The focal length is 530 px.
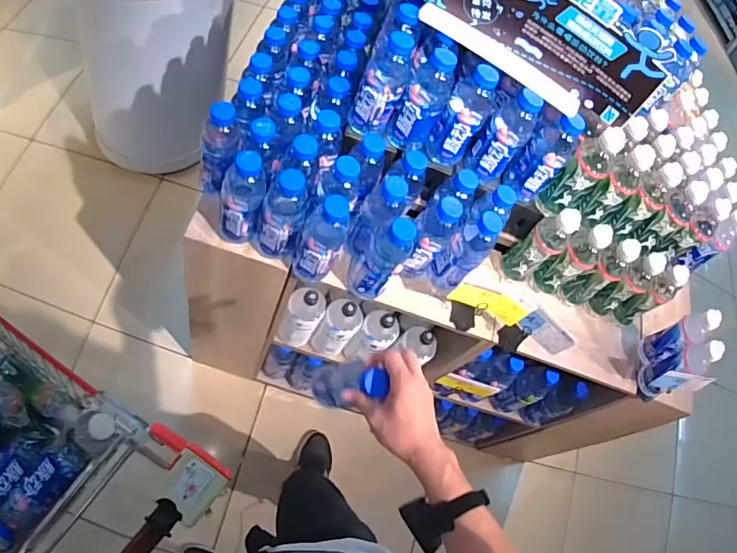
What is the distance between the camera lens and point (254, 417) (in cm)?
151.5

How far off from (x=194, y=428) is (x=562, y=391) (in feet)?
3.425

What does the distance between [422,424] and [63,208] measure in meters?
1.501

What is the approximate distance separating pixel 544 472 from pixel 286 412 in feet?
2.983

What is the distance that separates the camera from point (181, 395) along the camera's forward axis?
4.825 feet

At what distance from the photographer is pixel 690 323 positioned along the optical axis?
0.933 m

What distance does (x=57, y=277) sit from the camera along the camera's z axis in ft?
4.701

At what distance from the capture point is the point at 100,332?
141.0 cm

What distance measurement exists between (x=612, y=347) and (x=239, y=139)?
84.9cm

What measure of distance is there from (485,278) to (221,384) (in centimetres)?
91.9

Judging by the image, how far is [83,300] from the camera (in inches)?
57.04

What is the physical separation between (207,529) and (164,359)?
517mm

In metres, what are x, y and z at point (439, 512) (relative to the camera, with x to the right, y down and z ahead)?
(0.087, 0.265, 0.554)

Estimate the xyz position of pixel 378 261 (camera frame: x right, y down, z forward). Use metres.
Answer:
(0.016, -0.023, 0.826)

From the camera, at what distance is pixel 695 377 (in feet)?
2.974

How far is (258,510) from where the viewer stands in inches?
53.06

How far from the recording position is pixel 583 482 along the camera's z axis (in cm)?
166.9

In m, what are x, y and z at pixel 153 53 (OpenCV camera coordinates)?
(-0.551, -0.600, 1.225)
